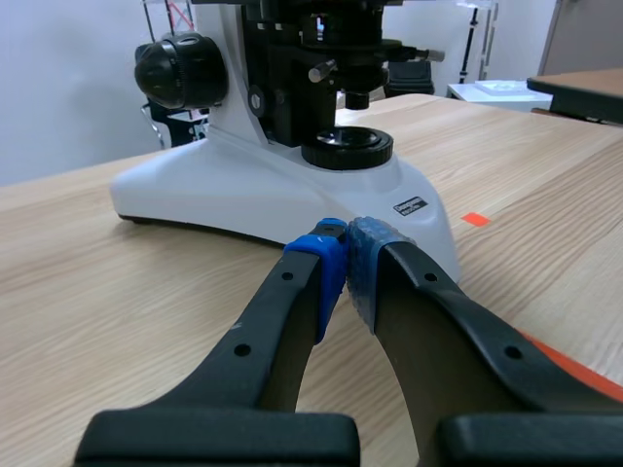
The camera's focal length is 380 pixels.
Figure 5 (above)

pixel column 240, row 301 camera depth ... 25cm.
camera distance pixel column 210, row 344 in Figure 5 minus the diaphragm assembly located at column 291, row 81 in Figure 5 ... -4cm.
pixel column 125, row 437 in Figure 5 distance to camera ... 4cm.
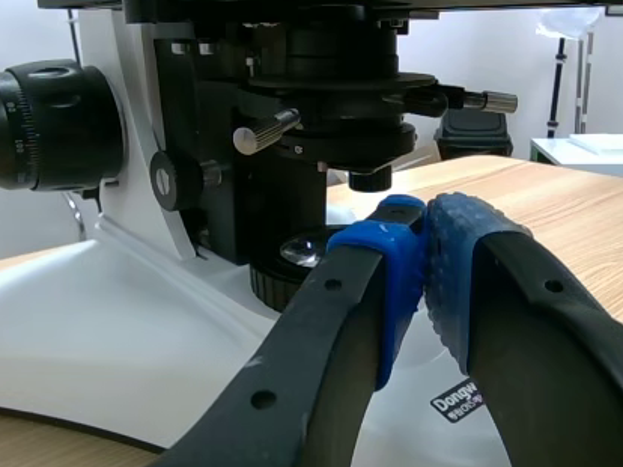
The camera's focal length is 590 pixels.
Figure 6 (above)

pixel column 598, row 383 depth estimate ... 7cm.
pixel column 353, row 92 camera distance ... 18cm.
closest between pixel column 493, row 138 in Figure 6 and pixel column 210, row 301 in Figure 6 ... Pixel column 210, row 301 in Figure 6.
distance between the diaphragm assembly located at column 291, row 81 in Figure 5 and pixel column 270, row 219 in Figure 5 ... 10cm.
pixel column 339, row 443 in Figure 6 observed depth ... 8cm.
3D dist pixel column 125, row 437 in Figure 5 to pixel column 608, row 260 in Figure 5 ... 34cm.
